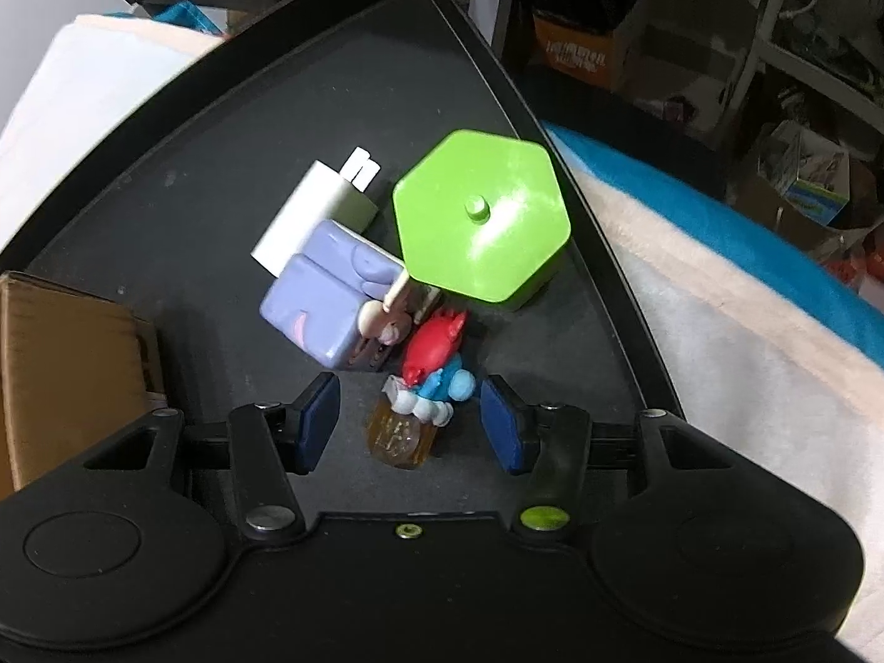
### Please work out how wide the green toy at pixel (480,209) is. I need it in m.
Maybe 0.054m.

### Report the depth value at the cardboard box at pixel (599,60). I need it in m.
0.494m.

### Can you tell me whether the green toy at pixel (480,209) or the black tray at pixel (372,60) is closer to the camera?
The green toy is closest.

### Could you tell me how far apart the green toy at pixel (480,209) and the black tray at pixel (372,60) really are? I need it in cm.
It's about 12.8cm.

